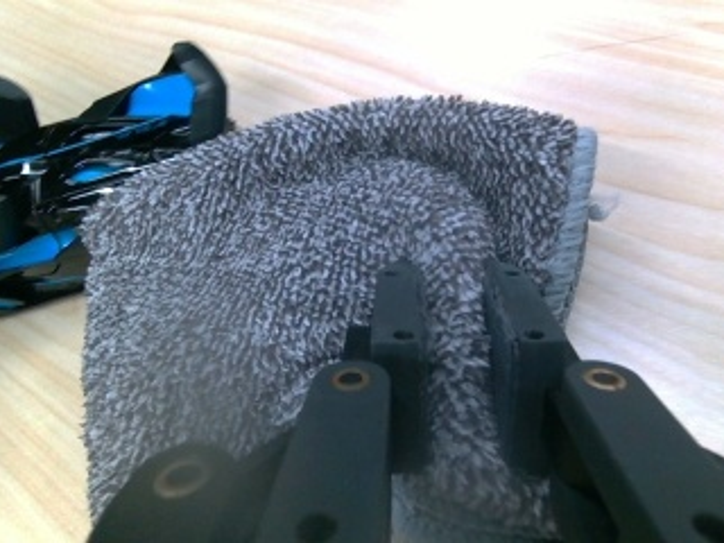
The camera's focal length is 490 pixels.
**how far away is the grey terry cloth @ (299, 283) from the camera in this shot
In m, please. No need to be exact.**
~0.10 m.

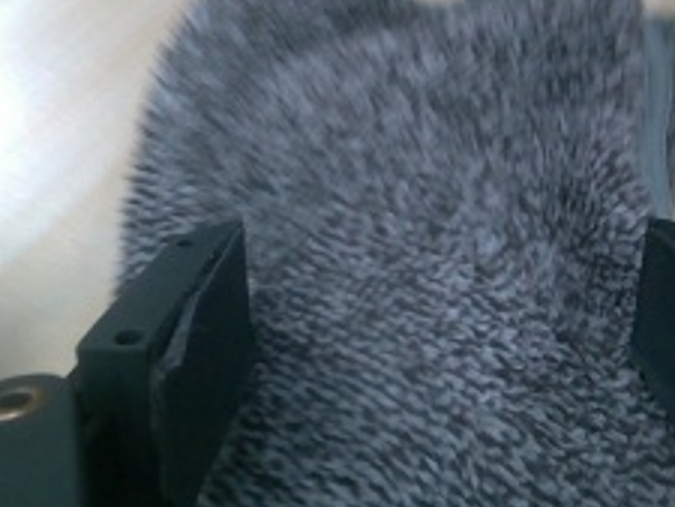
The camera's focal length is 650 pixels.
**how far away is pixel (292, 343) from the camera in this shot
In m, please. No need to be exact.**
~0.10 m.

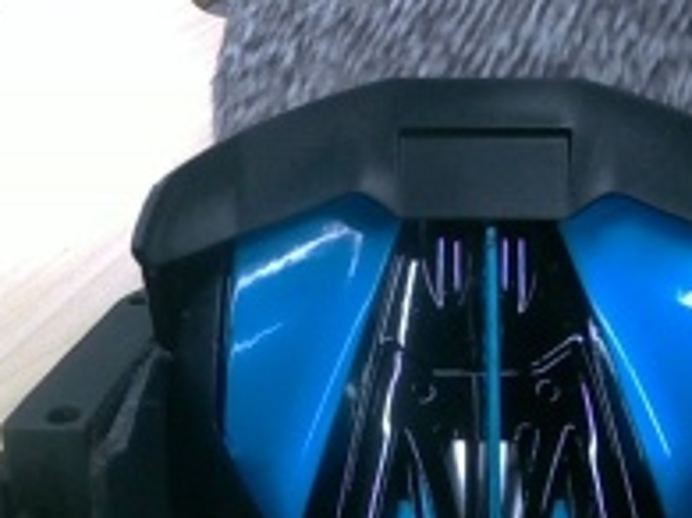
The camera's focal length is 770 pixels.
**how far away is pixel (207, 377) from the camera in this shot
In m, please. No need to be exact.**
~0.08 m.

